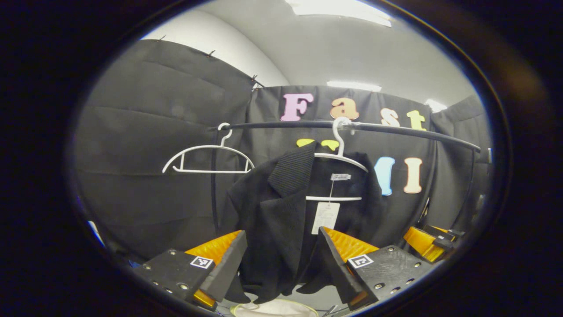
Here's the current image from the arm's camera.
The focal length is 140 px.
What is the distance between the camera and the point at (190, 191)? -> 32.9 inches
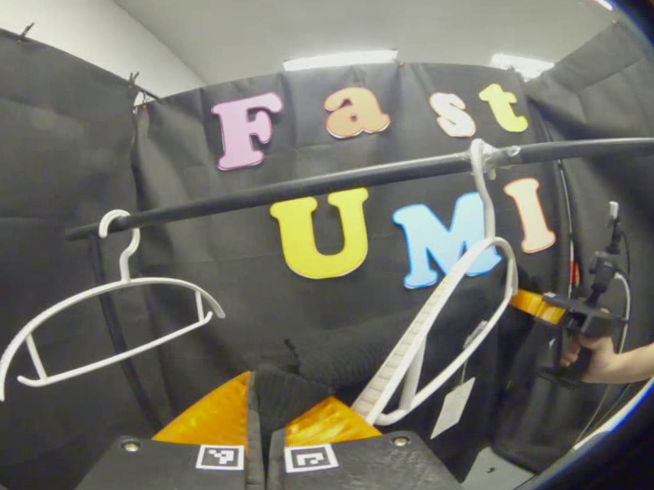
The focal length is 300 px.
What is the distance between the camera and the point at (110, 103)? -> 32.3 inches
